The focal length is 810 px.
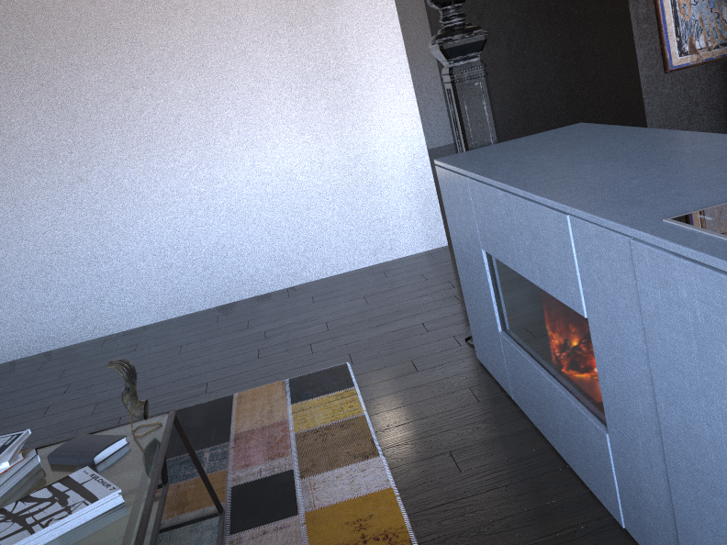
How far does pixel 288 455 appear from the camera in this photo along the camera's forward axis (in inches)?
113

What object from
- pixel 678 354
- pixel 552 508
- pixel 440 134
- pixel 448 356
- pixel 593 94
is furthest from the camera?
pixel 440 134

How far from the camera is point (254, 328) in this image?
14.9ft

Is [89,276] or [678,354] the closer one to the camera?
[678,354]

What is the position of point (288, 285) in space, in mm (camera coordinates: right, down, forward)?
(-484, 86, 5309)

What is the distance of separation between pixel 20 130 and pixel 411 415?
324cm

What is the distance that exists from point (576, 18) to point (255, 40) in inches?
101

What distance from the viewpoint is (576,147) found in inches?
101

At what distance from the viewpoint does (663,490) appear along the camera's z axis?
1662 millimetres

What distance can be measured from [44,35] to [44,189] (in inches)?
35.4

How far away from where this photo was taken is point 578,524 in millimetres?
2068

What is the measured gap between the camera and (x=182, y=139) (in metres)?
5.03

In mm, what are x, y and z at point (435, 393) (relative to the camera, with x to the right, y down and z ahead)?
(275, 460, 3095)

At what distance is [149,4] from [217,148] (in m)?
0.92

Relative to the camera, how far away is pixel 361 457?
107 inches

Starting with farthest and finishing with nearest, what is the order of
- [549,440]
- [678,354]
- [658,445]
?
[549,440], [658,445], [678,354]

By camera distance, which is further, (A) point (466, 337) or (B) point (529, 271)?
(A) point (466, 337)

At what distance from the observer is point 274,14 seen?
195 inches

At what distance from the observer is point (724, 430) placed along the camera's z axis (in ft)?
4.31

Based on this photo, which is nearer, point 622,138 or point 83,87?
point 622,138

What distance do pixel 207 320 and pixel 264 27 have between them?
181cm

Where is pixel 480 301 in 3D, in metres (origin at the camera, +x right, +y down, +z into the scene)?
(0.43, 0.10, 2.94)

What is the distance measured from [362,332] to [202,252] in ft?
5.24
